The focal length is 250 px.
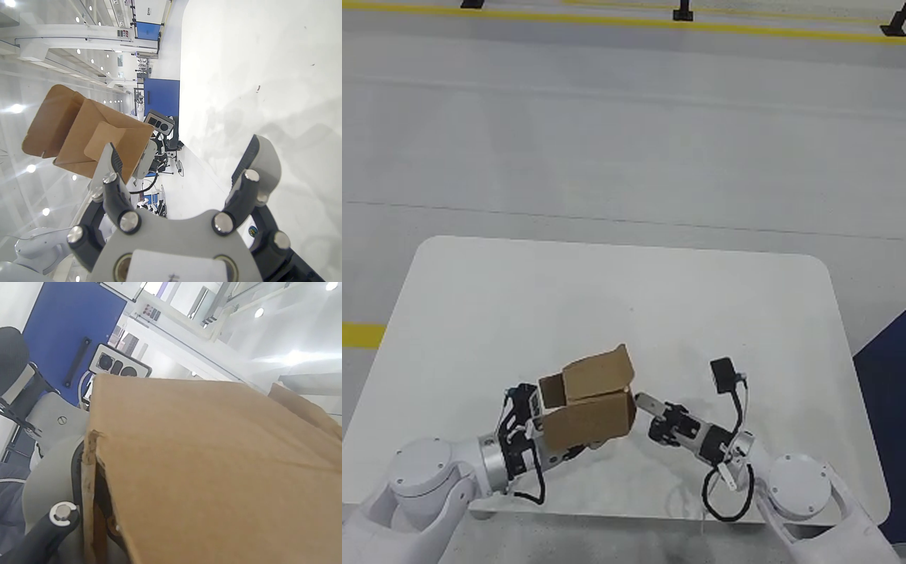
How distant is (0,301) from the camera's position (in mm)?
355

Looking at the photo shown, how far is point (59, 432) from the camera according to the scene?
0.212 metres

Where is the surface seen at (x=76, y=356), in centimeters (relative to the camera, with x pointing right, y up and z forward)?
(-23.7, 17.7, 63.3)

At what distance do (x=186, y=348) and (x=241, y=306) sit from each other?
4.605ft

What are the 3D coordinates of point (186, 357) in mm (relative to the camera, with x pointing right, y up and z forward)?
(306, 1413, 5985)

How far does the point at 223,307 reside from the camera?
244.52 inches

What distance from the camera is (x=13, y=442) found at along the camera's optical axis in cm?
366.3

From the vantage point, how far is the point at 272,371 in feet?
19.132

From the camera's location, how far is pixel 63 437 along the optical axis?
0.212 m

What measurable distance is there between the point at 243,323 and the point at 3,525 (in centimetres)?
673.2

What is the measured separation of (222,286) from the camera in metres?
6.276

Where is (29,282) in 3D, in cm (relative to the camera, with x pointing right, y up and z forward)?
(-26.3, 27.4, 45.2)

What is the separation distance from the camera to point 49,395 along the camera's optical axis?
0.216 metres

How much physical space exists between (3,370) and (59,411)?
0.060 meters

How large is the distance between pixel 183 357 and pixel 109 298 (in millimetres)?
5455

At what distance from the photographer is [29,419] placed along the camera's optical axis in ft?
0.669
